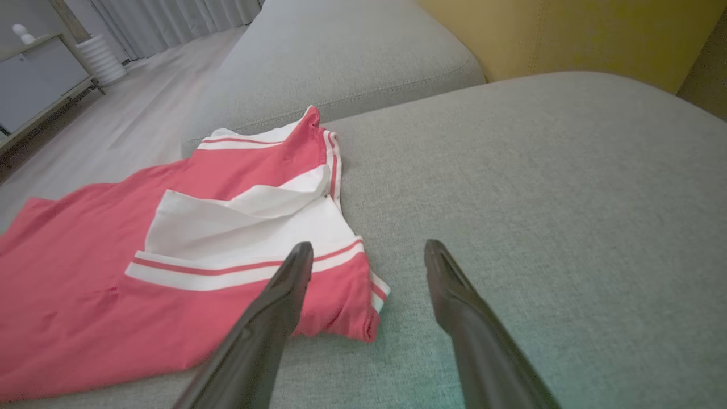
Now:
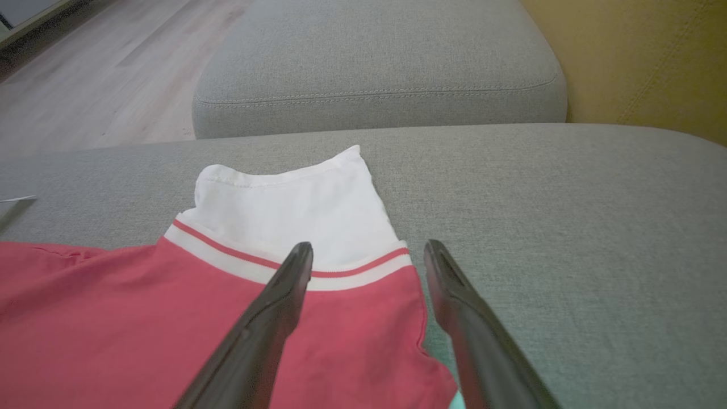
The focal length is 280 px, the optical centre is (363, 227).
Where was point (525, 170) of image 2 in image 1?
[435, 114]
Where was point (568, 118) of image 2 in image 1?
hidden
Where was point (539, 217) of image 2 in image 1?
[445, 136]
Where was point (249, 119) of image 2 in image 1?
hidden
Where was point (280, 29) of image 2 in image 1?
[244, 75]
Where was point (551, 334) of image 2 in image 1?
[454, 193]
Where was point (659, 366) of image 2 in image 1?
[535, 194]
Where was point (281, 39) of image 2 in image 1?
[247, 81]
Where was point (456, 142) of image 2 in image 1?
[385, 112]
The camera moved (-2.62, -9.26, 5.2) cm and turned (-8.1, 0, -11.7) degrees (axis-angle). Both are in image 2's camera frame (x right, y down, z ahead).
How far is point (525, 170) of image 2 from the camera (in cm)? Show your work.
Match in image 1: (435, 114)
Lens distortion: small
With the camera's turn undone = (435, 114) rotated by (8.1, 0, 11.7) degrees = (467, 84)
Disparity in y = 84 - 170 = -86 px
Pixels from centre = 84 - 227 = -143 px
Depth = (focal length × move down - pixels from centre × move ahead) / disparity = (280 × (-9.26) - (-143) × 5.2) / (-86) = (-2592.8 - (-743.6)) / (-86) = -1849.2 / (-86) = 21.5 cm
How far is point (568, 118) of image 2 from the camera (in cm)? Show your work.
Match in image 1: hidden, so can't triangulate
Depth by eye ≈ 40.7 cm
